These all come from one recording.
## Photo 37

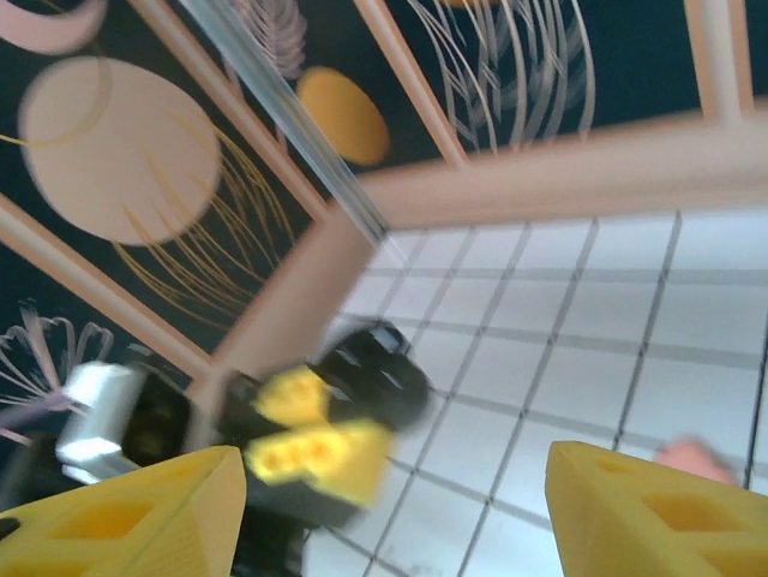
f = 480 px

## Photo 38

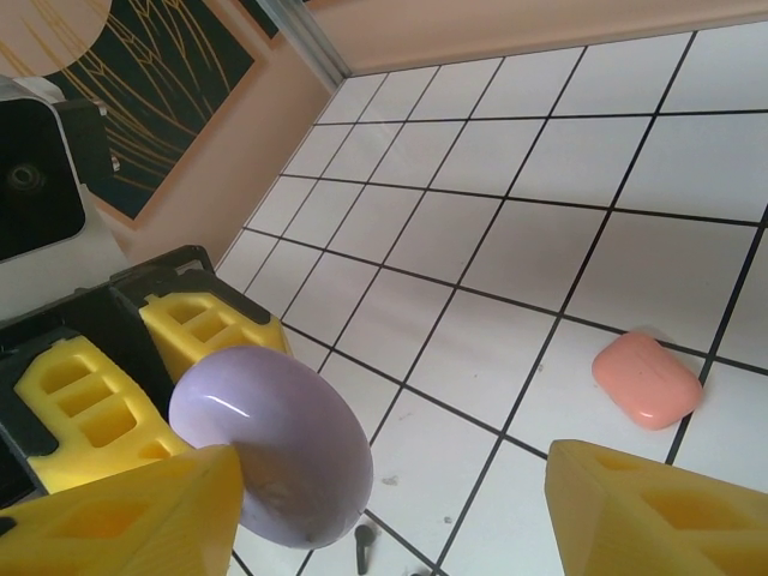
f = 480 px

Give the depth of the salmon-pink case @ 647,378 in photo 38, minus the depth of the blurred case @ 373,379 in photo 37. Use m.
0.084m
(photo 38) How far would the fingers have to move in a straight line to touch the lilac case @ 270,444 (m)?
~0.025m
